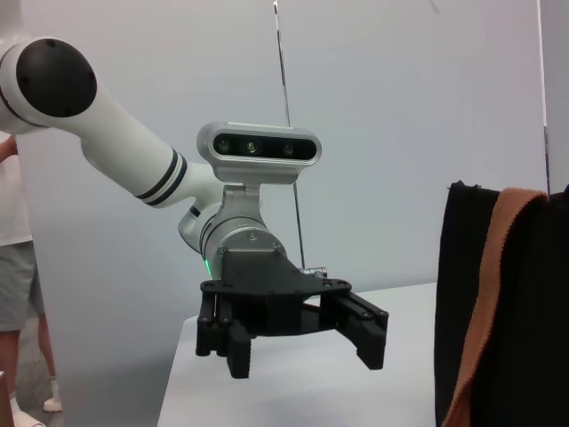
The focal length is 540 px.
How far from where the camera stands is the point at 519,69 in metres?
0.861

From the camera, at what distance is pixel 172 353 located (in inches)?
32.82

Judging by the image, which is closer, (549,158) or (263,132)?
(263,132)

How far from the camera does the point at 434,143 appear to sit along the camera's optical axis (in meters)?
0.857

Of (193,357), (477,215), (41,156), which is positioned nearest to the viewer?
(477,215)

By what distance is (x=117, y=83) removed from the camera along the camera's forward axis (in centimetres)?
78.7

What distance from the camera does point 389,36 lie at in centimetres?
83.0

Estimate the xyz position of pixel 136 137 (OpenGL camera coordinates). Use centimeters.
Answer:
(-14.4, 7.2, -50.4)

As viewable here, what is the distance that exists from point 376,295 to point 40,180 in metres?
0.524

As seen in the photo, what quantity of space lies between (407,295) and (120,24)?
57.8cm

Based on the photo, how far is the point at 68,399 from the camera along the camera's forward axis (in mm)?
822

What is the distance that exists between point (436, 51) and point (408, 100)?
0.283 ft

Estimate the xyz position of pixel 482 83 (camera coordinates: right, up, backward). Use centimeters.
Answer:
(30.2, 20.8, -85.6)

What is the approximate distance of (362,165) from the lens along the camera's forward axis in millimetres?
846

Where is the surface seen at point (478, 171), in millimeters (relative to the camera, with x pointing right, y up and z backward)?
(302, 70, -871)

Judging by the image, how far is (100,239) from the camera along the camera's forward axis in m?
0.802

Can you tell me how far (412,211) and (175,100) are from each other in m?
0.405

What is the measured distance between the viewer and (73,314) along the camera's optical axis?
31.83 inches

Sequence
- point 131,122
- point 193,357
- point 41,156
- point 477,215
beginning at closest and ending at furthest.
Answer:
point 477,215 → point 131,122 → point 193,357 → point 41,156

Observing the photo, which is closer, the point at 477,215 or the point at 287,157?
the point at 477,215

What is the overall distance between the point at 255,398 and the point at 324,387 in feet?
0.220

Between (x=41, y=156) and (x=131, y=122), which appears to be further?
(x=41, y=156)

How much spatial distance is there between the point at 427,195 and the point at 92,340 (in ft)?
1.847
